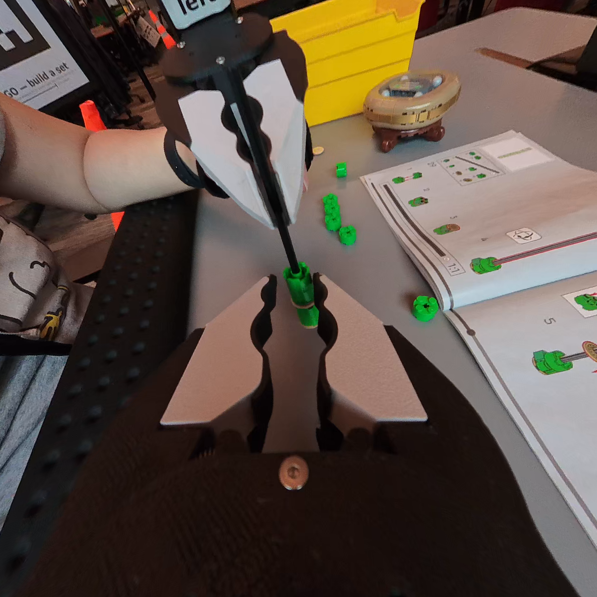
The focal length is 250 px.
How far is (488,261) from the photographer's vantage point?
181 millimetres

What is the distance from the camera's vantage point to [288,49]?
145 mm

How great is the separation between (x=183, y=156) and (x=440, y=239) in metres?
0.261

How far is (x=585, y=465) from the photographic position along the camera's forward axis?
12.3 centimetres

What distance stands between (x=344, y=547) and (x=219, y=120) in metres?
0.169

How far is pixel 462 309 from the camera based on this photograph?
0.178 meters

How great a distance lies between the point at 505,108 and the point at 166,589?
484 mm

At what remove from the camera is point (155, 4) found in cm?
428.7

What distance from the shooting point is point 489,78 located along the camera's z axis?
367 millimetres

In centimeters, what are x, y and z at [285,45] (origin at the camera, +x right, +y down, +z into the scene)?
(-0.7, -14.8, 14.7)

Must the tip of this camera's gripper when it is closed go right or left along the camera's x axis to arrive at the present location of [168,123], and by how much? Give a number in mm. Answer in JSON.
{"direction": "left", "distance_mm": 70}

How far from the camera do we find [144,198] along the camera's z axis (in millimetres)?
328

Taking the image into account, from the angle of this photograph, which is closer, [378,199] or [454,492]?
[454,492]

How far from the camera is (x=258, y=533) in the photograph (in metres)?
0.043

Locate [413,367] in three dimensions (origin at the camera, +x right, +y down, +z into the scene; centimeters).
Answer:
(3.6, 2.1, 7.8)

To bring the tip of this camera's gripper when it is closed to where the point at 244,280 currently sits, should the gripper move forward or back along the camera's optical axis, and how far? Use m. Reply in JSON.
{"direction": "forward", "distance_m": 0.089}

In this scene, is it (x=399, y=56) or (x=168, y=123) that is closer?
(x=168, y=123)

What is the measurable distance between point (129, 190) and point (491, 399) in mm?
420

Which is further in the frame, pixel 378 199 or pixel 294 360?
pixel 378 199

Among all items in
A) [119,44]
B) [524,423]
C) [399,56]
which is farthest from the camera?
[119,44]

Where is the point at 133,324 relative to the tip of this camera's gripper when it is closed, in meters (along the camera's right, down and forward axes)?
(-0.137, 0.035, 0.057)

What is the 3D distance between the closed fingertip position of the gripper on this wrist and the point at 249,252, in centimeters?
12.7

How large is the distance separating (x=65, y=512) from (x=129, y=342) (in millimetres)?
176

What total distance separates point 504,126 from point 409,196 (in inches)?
6.39

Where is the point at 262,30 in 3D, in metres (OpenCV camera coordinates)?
(-0.021, -0.159, 0.149)

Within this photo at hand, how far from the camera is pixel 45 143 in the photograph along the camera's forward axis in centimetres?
29.2

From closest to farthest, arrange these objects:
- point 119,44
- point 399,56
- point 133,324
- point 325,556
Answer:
point 325,556 < point 133,324 < point 399,56 < point 119,44
